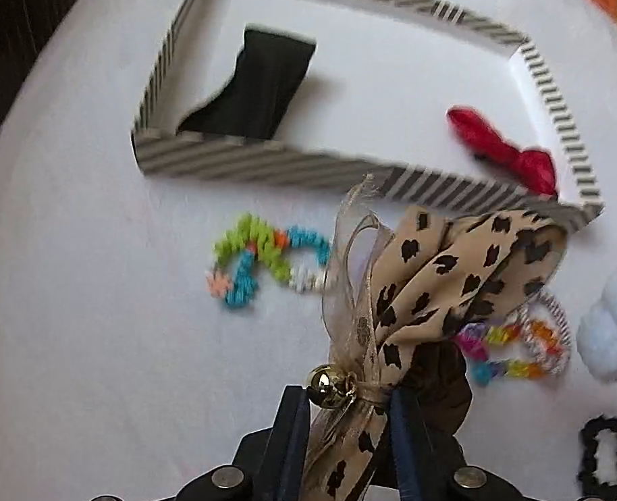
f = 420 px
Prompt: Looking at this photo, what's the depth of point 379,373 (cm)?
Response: Maybe 11.3cm.

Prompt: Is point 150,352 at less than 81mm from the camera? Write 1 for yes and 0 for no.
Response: 0

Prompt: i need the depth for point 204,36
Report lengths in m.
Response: Approximately 0.290m.

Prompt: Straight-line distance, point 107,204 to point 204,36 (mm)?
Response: That's roughly 162mm.

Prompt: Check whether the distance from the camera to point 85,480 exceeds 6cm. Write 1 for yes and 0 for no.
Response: 1

